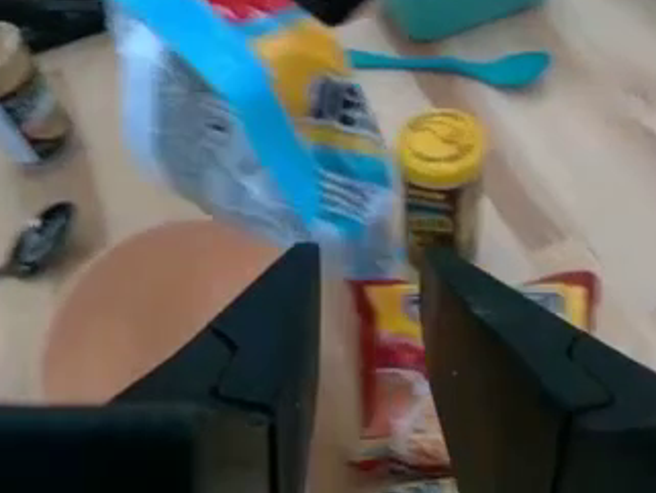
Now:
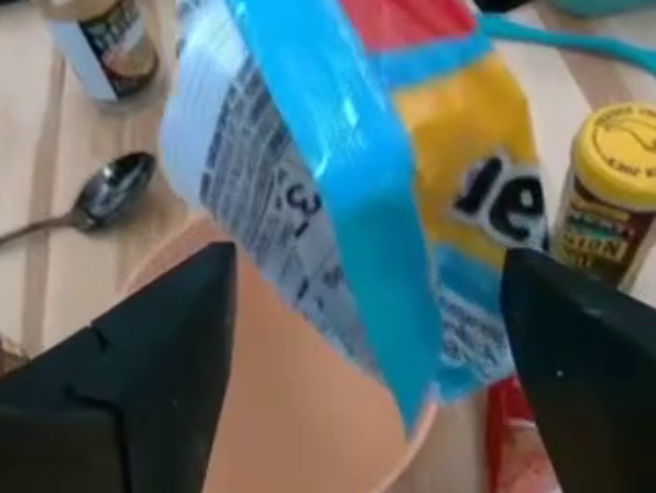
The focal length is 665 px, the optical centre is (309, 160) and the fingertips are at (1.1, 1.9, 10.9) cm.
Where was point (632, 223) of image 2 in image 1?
[448, 201]
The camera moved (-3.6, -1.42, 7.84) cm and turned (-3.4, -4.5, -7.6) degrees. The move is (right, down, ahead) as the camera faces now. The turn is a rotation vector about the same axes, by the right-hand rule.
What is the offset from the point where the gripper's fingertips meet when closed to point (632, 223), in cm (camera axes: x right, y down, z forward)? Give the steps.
Same point in image 1: (448, 201)
Lens distortion: small
Without the rotation = (448, 201) rotated by (3.4, 4.5, 7.6) degrees = (499, 184)
Disparity in x = 499 - 632 = -133 px
Pixels from centre = 499 - 309 = 190 px
Depth = (focal length × move right - pixels from centre × move ahead) / disparity = (665 × (-3.6) - 190 × 7.84) / (-133) = (-2394 - 1489.6) / (-133) = -3883.6 / (-133) = 29.2 cm
Right of the camera = (x - centre x) × depth / focal length = (632 - 309) × 29.2 / 665 = 14.2 cm
Down from the camera = (y - centre y) × depth / focal length = (223 - 160) × 29.2 / 665 = 2.8 cm
Offset = (right, down, depth) - fingertips = (14.2, 2.8, 29.2) - (1.1, 1.9, 10.9) = (13.1, 0.9, 18.3) cm
Between the fingers? no
